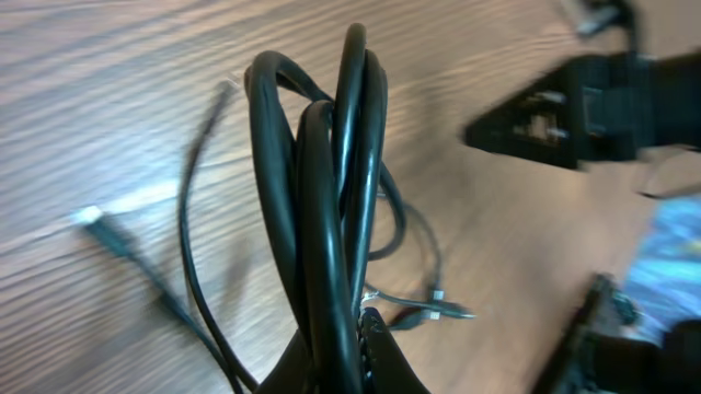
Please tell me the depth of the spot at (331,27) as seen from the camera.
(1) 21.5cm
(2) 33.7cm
2
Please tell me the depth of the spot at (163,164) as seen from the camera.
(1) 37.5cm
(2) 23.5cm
2
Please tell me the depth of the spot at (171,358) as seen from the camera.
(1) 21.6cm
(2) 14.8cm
1
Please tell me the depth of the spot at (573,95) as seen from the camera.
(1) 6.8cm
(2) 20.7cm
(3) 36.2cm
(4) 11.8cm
2
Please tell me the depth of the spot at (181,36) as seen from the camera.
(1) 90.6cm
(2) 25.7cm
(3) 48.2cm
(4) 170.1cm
2
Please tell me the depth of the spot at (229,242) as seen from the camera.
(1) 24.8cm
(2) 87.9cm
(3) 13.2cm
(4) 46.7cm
1
